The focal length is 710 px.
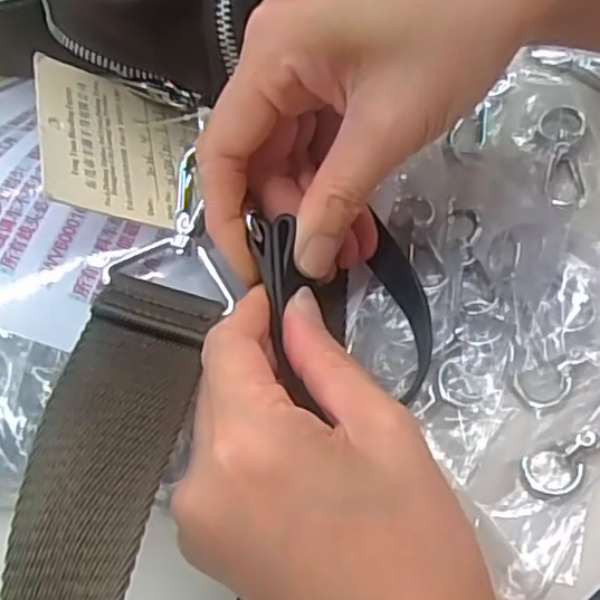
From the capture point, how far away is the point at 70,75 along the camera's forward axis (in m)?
0.272

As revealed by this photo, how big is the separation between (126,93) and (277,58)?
0.283ft

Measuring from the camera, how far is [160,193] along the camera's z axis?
26.9 centimetres

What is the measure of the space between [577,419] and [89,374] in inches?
6.94

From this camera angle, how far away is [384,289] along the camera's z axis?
288 millimetres

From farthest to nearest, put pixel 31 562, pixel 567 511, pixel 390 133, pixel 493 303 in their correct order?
1. pixel 493 303
2. pixel 567 511
3. pixel 390 133
4. pixel 31 562

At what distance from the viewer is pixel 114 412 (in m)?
0.210

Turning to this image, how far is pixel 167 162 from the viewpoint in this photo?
280 mm

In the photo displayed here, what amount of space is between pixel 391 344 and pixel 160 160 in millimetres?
115

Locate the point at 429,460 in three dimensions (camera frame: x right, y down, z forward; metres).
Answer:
(0.037, 0.046, 0.202)

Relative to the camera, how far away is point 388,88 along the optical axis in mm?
223

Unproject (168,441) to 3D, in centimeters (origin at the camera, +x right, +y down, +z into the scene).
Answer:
(-3.7, 4.0, 20.3)

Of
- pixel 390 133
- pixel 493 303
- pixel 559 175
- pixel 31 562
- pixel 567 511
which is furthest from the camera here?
pixel 559 175

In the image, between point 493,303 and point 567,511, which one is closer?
point 567,511

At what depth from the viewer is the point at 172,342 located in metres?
0.237

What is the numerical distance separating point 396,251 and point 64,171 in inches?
4.98

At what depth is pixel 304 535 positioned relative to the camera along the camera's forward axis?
18.1 cm

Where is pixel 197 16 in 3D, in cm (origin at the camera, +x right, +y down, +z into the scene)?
(-3.5, -9.7, 25.0)

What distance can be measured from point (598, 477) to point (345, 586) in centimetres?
12.5

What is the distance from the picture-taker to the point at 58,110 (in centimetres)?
26.0

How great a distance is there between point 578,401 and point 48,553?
0.630 ft

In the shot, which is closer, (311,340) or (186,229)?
(311,340)
